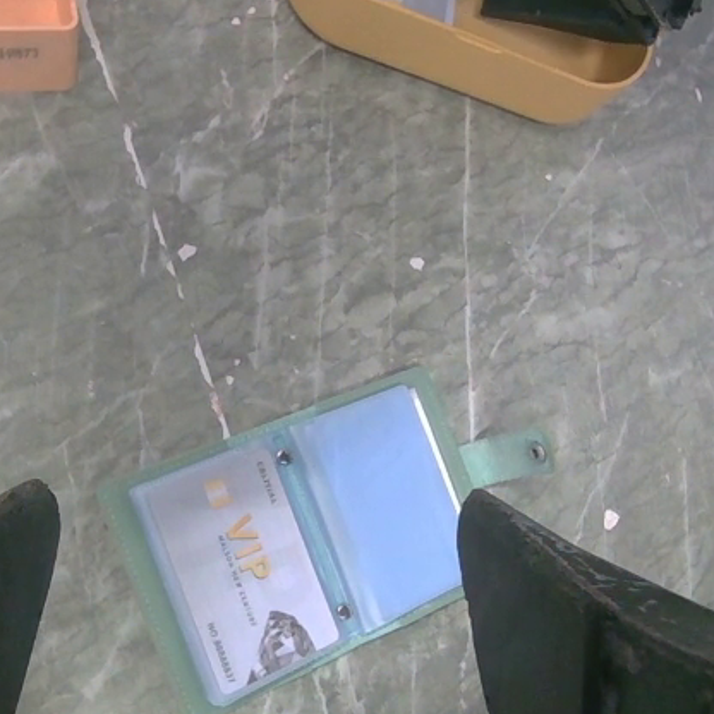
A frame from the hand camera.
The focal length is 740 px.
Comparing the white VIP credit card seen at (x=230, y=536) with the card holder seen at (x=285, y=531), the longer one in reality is the card holder.
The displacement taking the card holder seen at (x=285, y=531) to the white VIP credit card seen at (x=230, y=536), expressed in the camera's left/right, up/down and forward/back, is 2.2 cm left, 0.1 cm down and 0.8 cm back.
